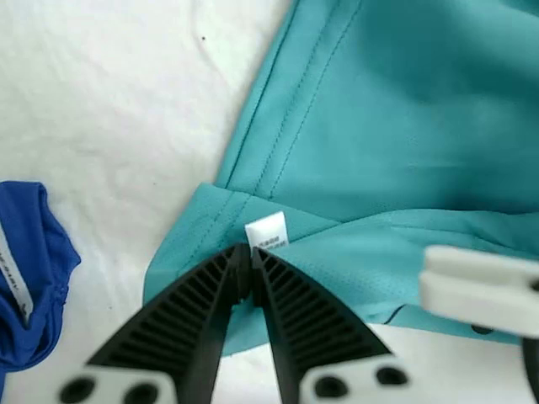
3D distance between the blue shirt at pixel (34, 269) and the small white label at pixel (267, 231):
4.1 inches
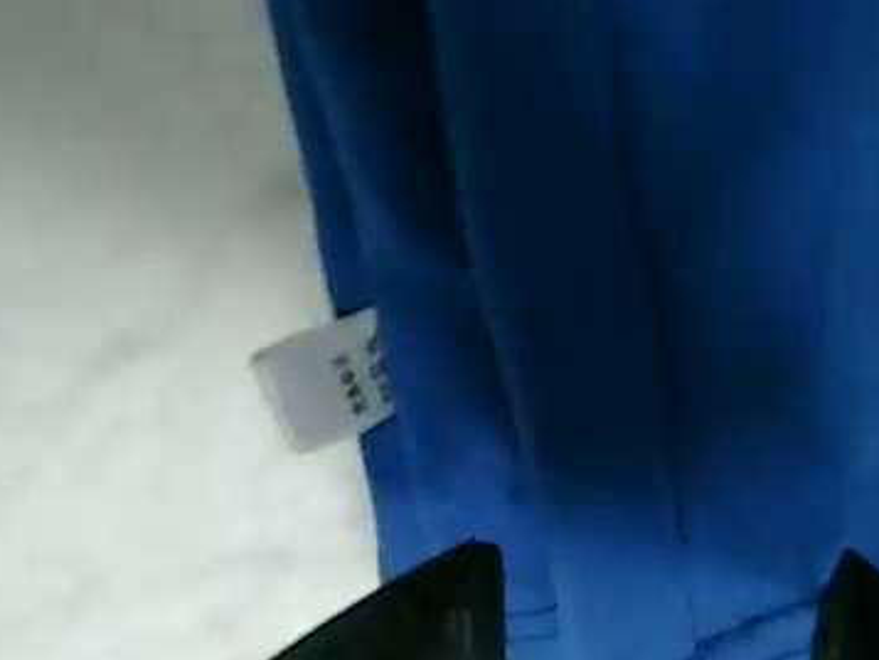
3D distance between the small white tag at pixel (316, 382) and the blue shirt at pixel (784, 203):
2.5 inches
